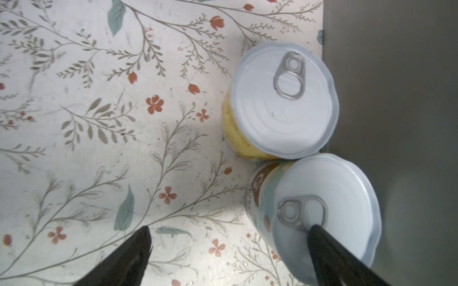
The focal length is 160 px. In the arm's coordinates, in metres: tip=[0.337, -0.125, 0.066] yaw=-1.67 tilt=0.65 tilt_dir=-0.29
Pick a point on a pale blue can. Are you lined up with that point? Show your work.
Pale blue can: at (322, 210)
Spot straight below the gripper: (218, 212)
Offset right in the image ~ 0.059 m
Offset up in the image ~ 0.012 m
Image right, in the arm's axes = (cos(yaw), sin(yaw)) = (cos(-1.67), sin(-1.67)) = (-0.099, -0.995)
Image up, in the arm's axes = (-sin(yaw), cos(yaw)) = (0.995, -0.099)
Move = offset right * image right + offset up * image up = 0.059 * (-0.099, -0.995) + 0.012 * (0.995, -0.099) = (0.006, -0.060) m
New position = tip + move = (0.337, -0.125) + (0.006, -0.060) = (0.343, -0.185) m
Length of the move = sqrt(0.006**2 + (-0.060)**2) = 0.060 m
Lined up (within 0.02 m)? 0.060 >= 0.02, so no
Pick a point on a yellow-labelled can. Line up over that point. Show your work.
Yellow-labelled can: at (285, 99)
Spot straight below the gripper: (218, 212)
Offset right in the image ~ 0.037 m
Offset up in the image ~ 0.079 m
Image right, in the arm's axes = (cos(yaw), sin(yaw)) = (cos(-1.67), sin(-1.67)) = (-0.099, -0.995)
Image up, in the arm's axes = (-sin(yaw), cos(yaw)) = (0.995, -0.099)
Move = offset right * image right + offset up * image up = 0.037 * (-0.099, -0.995) + 0.079 * (0.995, -0.099) = (0.075, -0.045) m
New position = tip + move = (0.337, -0.125) + (0.075, -0.045) = (0.412, -0.170) m
Length of the move = sqrt(0.075**2 + (-0.045)**2) = 0.087 m
Lined up before the move (within 0.02 m)? 0.087 >= 0.02, so no
